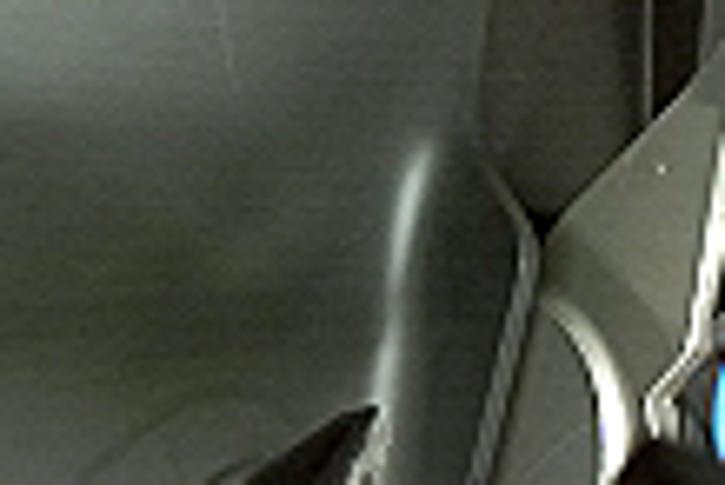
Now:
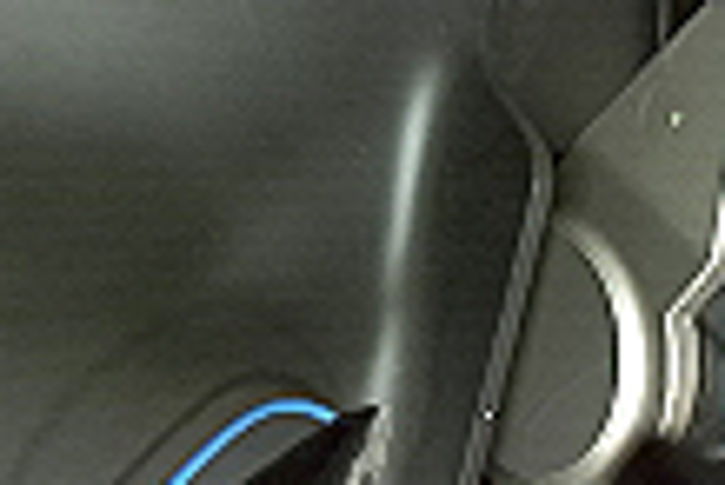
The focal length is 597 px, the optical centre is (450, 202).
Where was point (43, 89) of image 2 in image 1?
[53, 200]
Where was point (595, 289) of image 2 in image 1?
[575, 361]
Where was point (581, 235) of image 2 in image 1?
[566, 315]
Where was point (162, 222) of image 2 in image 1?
[165, 317]
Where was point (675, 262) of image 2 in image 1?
[652, 348]
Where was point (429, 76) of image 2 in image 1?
[420, 156]
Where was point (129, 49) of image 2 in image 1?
[135, 156]
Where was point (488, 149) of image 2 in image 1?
[476, 230]
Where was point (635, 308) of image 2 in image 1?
[616, 390]
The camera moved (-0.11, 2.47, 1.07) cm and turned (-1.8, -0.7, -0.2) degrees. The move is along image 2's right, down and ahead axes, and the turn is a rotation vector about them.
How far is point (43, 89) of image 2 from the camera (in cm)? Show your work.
Match in image 1: (53, 200)
Lens distortion: small
Without the rotation = (53, 200) rotated by (1.8, 0.7, 0.2) degrees = (63, 180)
Parallax in y = 180 - 89 = 91 px
Pixels from centre = 180 - 202 = -22 px
Depth = (focal length × move down - pixels from centre × move ahead) / parallax = (597 × 2.47 - (-22) × 1.07) / 91 = (1474.59 - (-23.54)) / 91 = 1498.13 / 91 = 16.5 cm
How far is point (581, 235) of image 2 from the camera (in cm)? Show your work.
Match in image 1: (566, 315)
Lens distortion: small
Without the rotation = (566, 315) rotated by (1.8, 0.7, 0.2) degrees = (573, 296)
Parallax in y = 296 - 235 = 61 px
Pixels from centre = 296 - 202 = 94 px
Depth = (focal length × move down - pixels from centre × move ahead) / parallax = (597 × 2.47 - 94 × 1.07) / 61 = (1474.59 - 100.58) / 61 = 1374.01 / 61 = 22.5 cm
